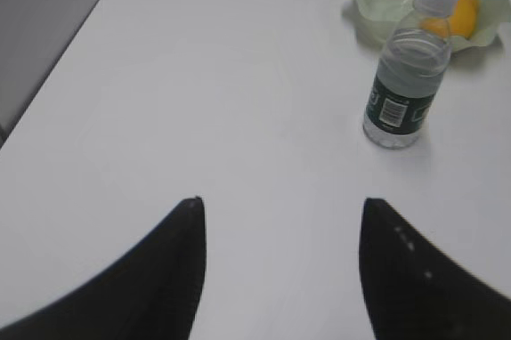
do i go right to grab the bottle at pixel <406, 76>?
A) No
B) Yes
B

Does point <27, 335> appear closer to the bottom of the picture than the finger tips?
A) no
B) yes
B

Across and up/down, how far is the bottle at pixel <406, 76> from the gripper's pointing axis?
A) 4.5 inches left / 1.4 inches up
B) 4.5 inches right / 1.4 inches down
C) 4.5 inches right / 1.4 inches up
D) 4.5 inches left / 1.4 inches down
B

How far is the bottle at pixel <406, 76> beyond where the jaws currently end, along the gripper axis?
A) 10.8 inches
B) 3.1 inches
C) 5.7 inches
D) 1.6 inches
A

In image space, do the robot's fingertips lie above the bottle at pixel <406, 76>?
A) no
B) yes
A

